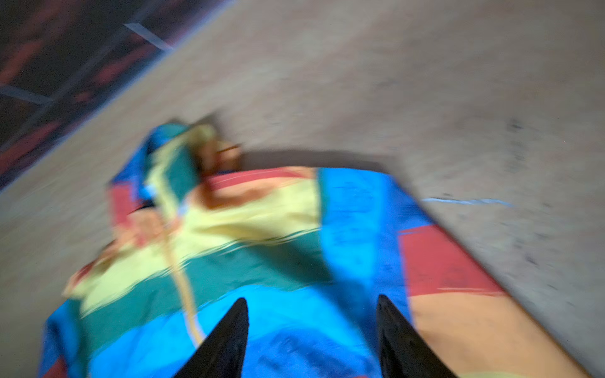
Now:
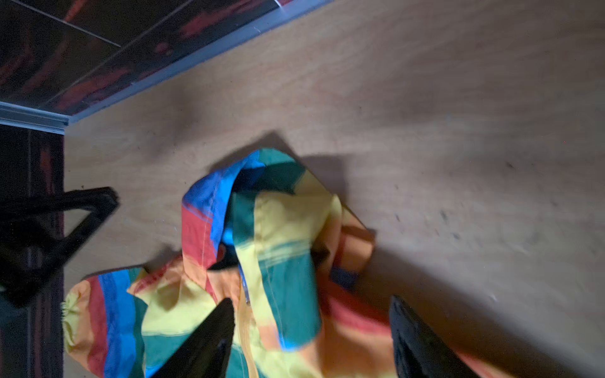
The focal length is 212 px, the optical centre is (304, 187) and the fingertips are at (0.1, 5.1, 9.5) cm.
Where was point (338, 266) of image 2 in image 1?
[220, 170]
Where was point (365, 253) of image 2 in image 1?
[233, 155]
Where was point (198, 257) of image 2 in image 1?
[127, 220]
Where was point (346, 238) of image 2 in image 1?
[220, 154]
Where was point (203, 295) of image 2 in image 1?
[134, 249]
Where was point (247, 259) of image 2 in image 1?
[157, 178]
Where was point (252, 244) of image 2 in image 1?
[159, 167]
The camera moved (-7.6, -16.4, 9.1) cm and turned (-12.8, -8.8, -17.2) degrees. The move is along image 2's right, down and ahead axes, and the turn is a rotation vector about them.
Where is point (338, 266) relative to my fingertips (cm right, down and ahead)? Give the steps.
Match in image 1: (220, 170)
Lens distortion: small
Without the rotation = (220, 170) rotated by (12.8, 8.8, 17.2) degrees = (268, 103)
Shift in y = 103 - 266 = -163 px
Pixels from centre = 103 - 187 = -84 px
Depth = (focal length * move down - pixels from centre * move ahead) / shift = (212 * (-16.4) - (-84) * 9.1) / (-163) = (-3476.8 - (-764.4)) / (-163) = -2712.4 / (-163) = 16.6 cm
Right of the camera: about 2.7 cm
Down from the camera: about 5.8 cm
Offset = (right, down, depth) - fingertips = (2.7, 5.8, 16.6) - (0.1, 5.1, 9.5) = (2.6, 0.7, 7.1) cm
Between the fingers? no
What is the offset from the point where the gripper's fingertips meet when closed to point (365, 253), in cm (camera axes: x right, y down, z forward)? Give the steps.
Match in image 1: (233, 155)
Lens distortion: small
Without the rotation = (233, 155) rotated by (12.8, 8.8, 17.2) degrees = (284, 91)
Shift in y = 91 - 253 = -162 px
Pixels from centre = 91 - 187 = -96 px
Depth = (focal length * move down - pixels from centre * move ahead) / shift = (212 * (-16.4) - (-96) * 9.1) / (-162) = (-3476.8 - (-873.6)) / (-162) = -2603.2 / (-162) = 16.1 cm
Right of the camera: about 4.7 cm
Down from the camera: about 4.6 cm
Offset = (right, down, depth) - fingertips = (4.7, 4.6, 16.1) - (0.1, 5.1, 9.5) = (4.6, -0.5, 6.6) cm
Between the fingers? no
